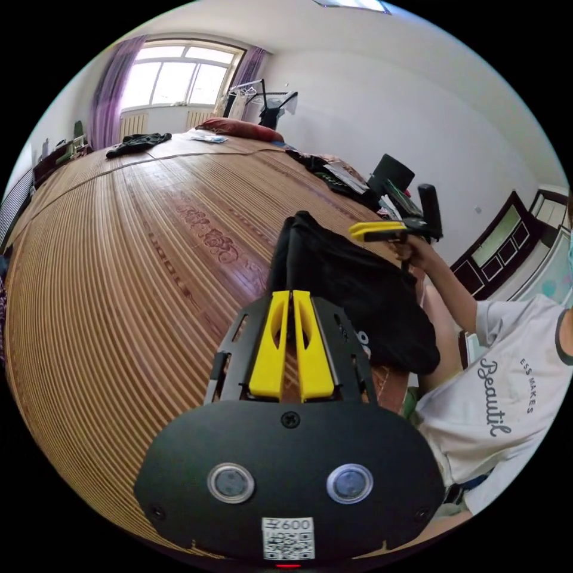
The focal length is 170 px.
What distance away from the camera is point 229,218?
67.7 cm

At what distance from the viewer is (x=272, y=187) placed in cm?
101.8

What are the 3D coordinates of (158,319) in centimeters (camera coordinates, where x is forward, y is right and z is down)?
(35.6, -34.1, 6.9)

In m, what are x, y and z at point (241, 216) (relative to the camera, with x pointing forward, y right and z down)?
(0.711, -0.222, -0.349)

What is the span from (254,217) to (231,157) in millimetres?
1067

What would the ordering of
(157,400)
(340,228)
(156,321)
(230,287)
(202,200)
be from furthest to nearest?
(340,228)
(202,200)
(230,287)
(156,321)
(157,400)

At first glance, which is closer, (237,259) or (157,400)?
(157,400)

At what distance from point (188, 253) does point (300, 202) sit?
2.633ft

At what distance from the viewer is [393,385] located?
47.3 cm

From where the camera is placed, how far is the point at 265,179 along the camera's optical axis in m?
1.074

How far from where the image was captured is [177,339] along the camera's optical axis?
35.2cm

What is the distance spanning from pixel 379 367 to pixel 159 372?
64.3cm

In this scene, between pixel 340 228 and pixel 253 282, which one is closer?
pixel 253 282

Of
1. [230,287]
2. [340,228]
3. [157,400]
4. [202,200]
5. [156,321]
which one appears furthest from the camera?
[340,228]

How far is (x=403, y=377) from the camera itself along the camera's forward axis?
508 millimetres

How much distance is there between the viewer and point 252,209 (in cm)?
77.6

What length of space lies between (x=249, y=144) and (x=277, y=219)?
1.799 meters

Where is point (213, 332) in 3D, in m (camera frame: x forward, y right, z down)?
(0.399, -0.195, 0.099)

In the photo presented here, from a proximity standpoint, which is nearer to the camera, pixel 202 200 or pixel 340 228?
pixel 202 200

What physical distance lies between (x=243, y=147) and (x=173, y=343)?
217.9 cm

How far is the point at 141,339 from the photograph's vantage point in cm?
30.9

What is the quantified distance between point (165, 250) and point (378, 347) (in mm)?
801

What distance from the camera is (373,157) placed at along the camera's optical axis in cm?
377.5
